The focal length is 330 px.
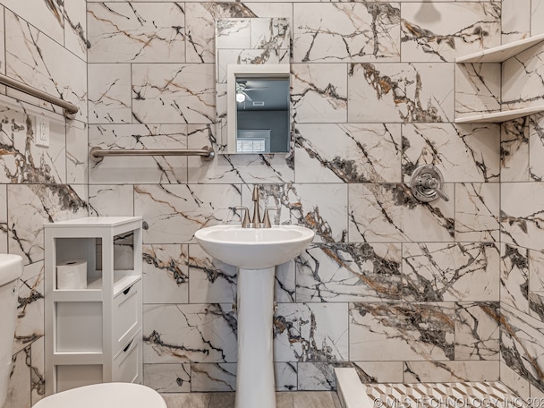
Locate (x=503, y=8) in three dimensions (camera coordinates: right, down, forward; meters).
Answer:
(1.21, -1.02, 1.75)

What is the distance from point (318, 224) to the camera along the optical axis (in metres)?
1.77

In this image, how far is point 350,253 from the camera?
1.78 m

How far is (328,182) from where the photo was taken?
1.77 meters

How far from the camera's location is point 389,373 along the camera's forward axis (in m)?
1.79

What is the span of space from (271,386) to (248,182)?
3.21 ft

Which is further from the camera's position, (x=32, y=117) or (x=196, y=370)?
(x=196, y=370)

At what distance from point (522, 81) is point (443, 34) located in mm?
455

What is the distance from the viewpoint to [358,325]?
1783mm

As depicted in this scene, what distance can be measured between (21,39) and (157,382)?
1691 millimetres

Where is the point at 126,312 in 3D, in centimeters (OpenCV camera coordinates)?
(-69, 51, 158)

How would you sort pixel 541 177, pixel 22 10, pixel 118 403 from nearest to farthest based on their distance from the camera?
pixel 118 403, pixel 22 10, pixel 541 177

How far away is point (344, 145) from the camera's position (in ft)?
5.80

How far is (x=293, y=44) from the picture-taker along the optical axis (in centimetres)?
176

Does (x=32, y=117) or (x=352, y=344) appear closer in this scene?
(x=32, y=117)

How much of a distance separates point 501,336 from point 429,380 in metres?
0.45

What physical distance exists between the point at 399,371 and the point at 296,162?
1.24 m

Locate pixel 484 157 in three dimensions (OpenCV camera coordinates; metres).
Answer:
(1.13, -0.25, 1.78)

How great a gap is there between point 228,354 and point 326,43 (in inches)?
67.9

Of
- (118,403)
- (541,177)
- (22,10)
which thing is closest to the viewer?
(118,403)

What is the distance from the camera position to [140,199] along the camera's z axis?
1.76m

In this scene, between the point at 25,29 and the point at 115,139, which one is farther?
the point at 115,139

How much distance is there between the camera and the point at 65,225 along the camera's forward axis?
1.41 m
